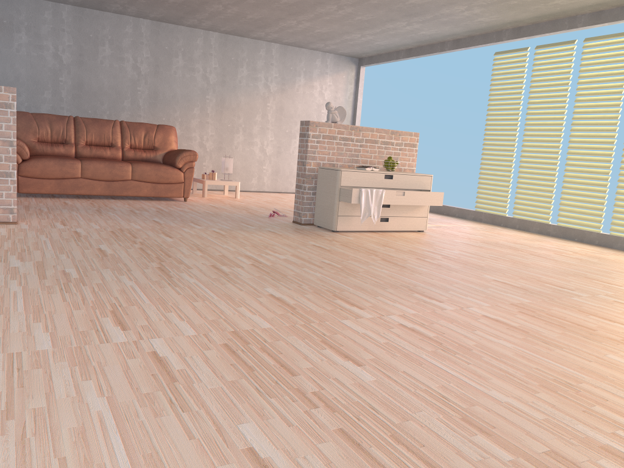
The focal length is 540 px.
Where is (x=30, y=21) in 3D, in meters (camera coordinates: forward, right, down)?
(7.21, -3.75, -2.83)

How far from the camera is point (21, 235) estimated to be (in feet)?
12.6

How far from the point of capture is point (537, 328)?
2585 mm

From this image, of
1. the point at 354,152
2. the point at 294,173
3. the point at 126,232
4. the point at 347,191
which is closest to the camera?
the point at 126,232

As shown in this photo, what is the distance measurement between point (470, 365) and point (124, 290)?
1.66 m

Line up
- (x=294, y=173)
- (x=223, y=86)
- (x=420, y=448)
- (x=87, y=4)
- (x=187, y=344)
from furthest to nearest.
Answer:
(x=294, y=173) → (x=223, y=86) → (x=87, y=4) → (x=187, y=344) → (x=420, y=448)

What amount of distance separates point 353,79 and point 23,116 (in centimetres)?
548

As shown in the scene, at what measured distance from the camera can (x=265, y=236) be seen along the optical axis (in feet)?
15.2

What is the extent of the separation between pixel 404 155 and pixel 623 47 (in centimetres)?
246

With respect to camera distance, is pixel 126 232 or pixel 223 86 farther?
pixel 223 86

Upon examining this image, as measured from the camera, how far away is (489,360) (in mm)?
2112

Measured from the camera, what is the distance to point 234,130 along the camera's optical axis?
8819 mm

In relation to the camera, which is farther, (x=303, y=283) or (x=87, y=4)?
(x=87, y=4)

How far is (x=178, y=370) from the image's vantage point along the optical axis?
5.87ft

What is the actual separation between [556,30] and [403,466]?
6247mm

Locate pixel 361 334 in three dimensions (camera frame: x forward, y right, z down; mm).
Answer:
(2303, 212, 427)

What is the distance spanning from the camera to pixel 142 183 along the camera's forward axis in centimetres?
656

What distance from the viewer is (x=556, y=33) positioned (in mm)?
6273

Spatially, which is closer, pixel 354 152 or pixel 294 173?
pixel 354 152

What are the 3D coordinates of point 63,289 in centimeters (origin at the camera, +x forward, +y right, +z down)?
(261, -120, 27)

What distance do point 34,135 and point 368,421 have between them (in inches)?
249

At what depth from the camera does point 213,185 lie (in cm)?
881

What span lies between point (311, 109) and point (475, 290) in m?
6.73
